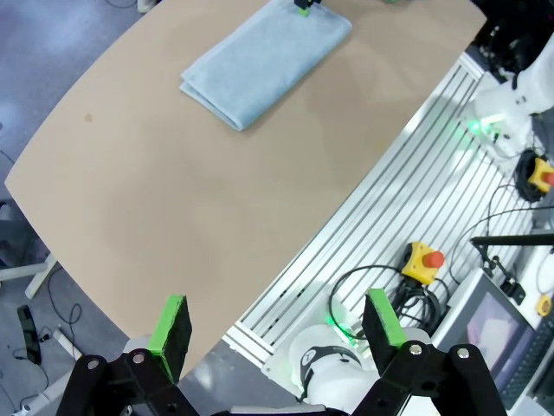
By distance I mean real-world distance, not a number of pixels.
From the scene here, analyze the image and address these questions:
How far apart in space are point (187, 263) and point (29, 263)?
1.48m

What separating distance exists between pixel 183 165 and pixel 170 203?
72 mm

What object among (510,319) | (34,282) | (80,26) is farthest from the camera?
(80,26)

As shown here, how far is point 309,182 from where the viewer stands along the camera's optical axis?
1.868ft

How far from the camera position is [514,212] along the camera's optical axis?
74.5cm

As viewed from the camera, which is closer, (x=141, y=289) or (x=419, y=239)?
(x=141, y=289)

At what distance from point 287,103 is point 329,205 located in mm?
209

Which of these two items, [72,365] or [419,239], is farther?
[72,365]

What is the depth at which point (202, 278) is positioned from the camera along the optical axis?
550 millimetres

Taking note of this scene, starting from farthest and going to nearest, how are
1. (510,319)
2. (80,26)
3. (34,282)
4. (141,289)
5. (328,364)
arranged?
(80,26), (34,282), (510,319), (141,289), (328,364)

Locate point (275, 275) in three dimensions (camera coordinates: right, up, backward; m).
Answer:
(-0.001, -0.108, -0.557)

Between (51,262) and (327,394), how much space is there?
5.049 feet

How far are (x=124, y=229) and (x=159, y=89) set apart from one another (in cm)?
28.1

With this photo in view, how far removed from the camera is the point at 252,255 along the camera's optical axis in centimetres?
55.7

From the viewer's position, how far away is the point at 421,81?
59.6cm

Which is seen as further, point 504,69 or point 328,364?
point 504,69

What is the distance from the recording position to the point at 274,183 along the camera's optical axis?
1.856ft

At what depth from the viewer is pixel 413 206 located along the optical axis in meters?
0.72

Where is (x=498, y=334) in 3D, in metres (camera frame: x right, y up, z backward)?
(0.603, -0.326, -0.658)

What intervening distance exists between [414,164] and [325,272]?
13.65 inches

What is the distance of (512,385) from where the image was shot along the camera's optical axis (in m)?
0.65

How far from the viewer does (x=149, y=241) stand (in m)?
0.55

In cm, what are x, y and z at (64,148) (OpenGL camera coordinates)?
(-44.4, 13.8, -54.6)
